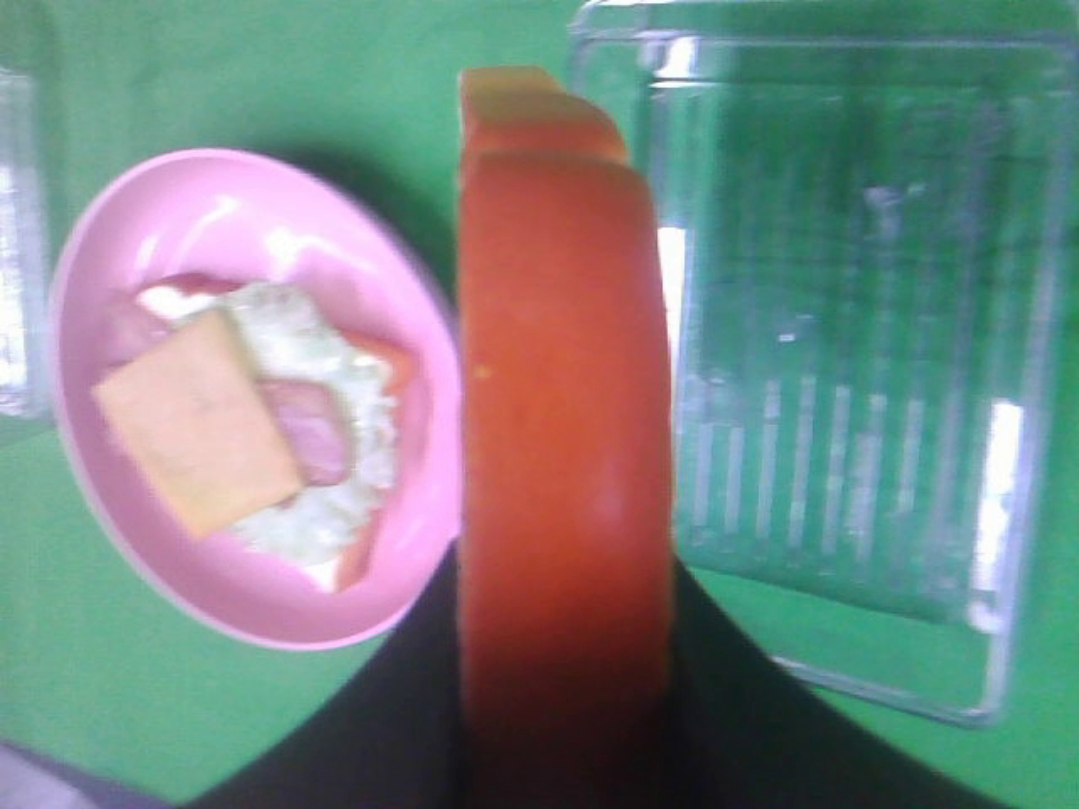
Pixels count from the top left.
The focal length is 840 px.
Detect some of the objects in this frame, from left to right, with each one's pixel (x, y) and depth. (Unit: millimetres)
clear plastic container: [22, 253]; 413 mm
pink meat slice: [130, 329]; 364 mm
beige bread slice: [189, 412]; 348 mm
pink bowl: [225, 213]; 356 mm
pink meat slice: [311, 415]; 332 mm
clear plastic container: [862, 204]; 271 mm

